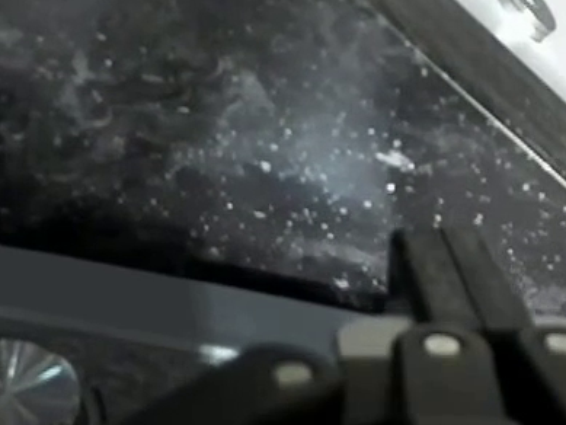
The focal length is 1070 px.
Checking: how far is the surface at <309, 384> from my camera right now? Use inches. About 4.7 in.
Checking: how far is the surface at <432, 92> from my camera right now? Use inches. About 8.5 in.
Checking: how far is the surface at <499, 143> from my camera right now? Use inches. About 8.8 in.
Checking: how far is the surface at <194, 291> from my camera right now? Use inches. About 9.4 in.
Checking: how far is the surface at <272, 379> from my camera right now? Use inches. About 4.7 in.
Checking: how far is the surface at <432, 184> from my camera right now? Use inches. About 9.0 in.
